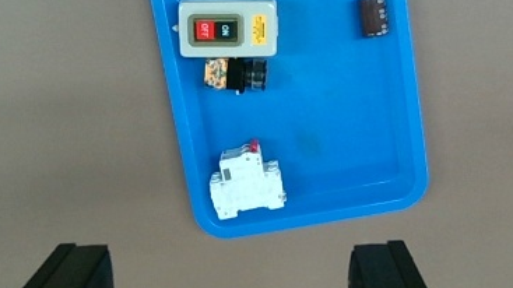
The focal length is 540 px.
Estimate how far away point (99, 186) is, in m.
0.628
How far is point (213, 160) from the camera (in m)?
0.619
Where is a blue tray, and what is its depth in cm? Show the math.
Pixel: (337, 116)
Opposite edges: (169, 94), (413, 53)
Apparent size = sqrt((413 - 169)**2 + (94 - 53)**2) = 247 px
True size ~ 26.4 cm
Distance from the camera = focal length * true size / apparent size = 540 * 26.4 / 247 = 57.7 cm
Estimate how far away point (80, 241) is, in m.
0.639
